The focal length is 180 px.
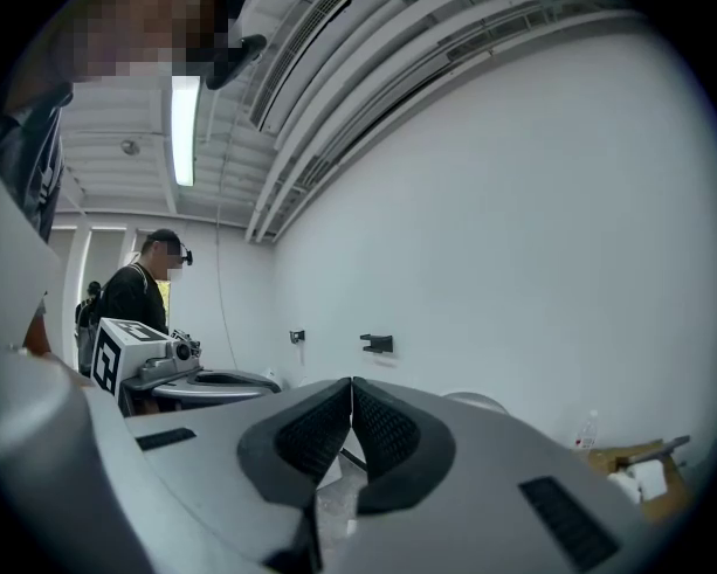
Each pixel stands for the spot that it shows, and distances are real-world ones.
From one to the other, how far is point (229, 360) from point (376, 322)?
2220 mm

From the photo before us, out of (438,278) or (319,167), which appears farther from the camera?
(319,167)

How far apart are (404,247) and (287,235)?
192.6 centimetres

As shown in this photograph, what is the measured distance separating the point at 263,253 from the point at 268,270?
1.012 ft

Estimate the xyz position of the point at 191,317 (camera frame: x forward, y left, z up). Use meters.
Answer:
(1.795, 2.223, -0.397)

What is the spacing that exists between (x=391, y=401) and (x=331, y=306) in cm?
133.2

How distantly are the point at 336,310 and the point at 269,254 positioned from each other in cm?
197.3

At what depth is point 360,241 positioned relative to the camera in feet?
3.864

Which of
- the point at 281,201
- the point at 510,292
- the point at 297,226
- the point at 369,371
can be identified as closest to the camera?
the point at 510,292

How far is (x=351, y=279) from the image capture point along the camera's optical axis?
122.6 centimetres

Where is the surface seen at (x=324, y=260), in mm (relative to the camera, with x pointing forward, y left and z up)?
(1516, 296, 236)

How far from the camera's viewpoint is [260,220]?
212.3 cm

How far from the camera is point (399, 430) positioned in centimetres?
6.6

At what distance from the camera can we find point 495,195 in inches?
22.94

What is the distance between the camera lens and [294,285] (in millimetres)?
1985

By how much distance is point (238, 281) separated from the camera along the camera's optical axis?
2.294m

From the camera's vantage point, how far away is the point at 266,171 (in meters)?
1.674

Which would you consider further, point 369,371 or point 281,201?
point 281,201

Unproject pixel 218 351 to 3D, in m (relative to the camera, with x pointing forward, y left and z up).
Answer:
(1.912, 1.884, -0.861)

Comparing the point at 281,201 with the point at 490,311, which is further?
the point at 281,201

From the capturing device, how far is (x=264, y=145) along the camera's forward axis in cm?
135.3

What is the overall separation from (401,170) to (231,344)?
2.733m

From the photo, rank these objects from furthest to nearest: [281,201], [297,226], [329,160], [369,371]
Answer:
1. [297,226]
2. [281,201]
3. [329,160]
4. [369,371]
